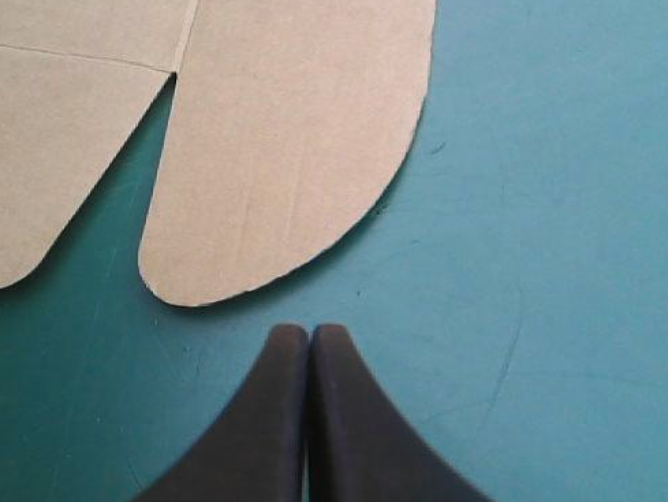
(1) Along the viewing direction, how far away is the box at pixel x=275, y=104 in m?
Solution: approximately 0.257 meters
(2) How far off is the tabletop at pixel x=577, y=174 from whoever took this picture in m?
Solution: approximately 0.247 meters
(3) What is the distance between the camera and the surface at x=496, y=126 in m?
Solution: approximately 0.254 meters
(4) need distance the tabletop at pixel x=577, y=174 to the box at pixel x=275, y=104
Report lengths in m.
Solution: approximately 0.114 meters
